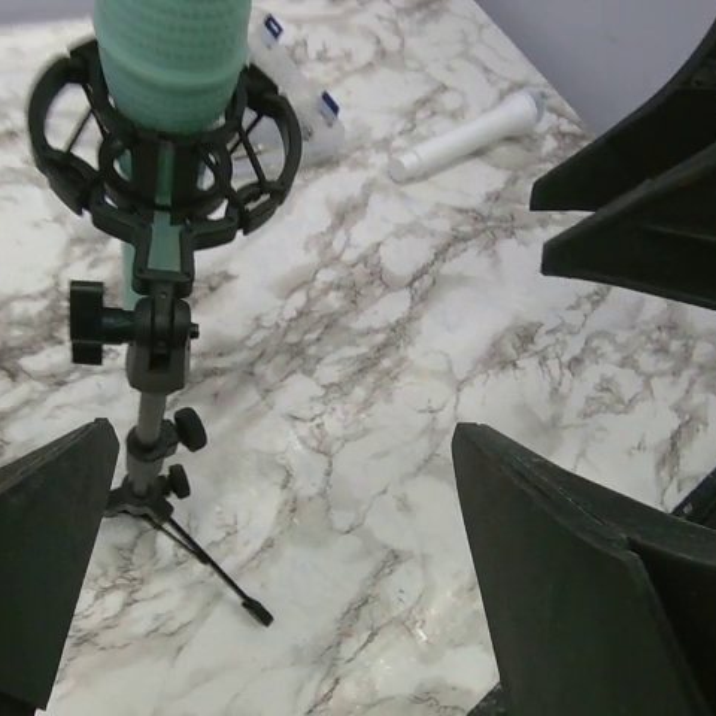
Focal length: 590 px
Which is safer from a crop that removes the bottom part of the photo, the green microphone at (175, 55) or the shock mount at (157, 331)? the green microphone
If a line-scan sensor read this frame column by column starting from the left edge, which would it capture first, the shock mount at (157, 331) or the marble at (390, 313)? the shock mount
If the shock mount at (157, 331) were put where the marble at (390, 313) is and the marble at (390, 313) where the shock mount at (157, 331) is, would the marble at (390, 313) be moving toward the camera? yes
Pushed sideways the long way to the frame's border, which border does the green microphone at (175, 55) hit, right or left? right
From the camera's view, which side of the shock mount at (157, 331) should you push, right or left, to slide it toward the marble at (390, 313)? left
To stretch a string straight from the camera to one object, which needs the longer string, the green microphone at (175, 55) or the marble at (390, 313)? the marble
